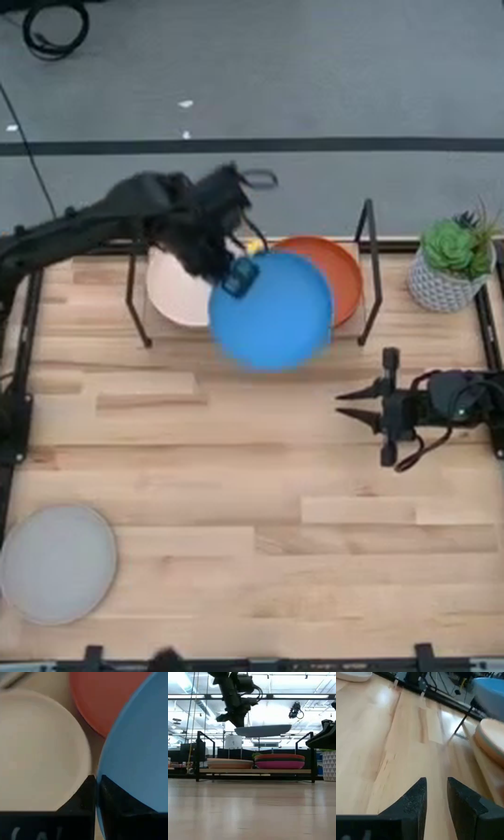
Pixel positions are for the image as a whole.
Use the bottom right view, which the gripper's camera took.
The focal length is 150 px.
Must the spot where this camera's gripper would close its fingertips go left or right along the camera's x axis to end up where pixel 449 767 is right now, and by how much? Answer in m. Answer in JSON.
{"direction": "right", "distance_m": 0.048}

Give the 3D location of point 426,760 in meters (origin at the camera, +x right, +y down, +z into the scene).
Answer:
(0.013, 0.009, 0.300)

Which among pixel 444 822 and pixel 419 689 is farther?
pixel 419 689

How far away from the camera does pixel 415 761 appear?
0.284 metres

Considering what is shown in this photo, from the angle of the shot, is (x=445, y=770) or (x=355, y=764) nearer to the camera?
(x=355, y=764)

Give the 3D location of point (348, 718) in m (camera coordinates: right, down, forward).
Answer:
(-0.136, -0.072, 0.293)

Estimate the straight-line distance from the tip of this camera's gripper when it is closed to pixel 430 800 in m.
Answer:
0.134

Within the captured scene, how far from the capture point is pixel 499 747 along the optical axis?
1.022 feet

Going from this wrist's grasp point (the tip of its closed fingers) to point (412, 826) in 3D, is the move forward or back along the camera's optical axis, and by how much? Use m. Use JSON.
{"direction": "back", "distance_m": 0.057}

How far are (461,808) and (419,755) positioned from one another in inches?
9.03

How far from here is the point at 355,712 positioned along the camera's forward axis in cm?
31.6

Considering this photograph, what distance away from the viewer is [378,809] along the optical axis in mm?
190

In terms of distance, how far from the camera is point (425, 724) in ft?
1.364

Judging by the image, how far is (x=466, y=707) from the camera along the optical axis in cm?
65.8

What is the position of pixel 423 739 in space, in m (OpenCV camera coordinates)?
(0.009, -0.037, 0.352)

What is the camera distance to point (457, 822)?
8.4cm

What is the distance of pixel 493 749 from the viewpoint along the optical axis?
0.317 metres

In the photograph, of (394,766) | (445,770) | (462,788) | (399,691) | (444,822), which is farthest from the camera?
(399,691)

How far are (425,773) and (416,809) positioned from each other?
0.211m

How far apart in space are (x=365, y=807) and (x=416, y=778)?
96 mm

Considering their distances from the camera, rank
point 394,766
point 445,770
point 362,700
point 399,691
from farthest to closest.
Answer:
1. point 399,691
2. point 362,700
3. point 445,770
4. point 394,766

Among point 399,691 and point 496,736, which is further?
point 399,691

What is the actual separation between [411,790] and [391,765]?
6.89 inches

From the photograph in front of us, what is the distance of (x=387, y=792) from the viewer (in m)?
0.212

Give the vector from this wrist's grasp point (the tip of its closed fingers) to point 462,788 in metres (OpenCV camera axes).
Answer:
(0.010, -0.001, -0.025)

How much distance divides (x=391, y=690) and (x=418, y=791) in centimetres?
47.0
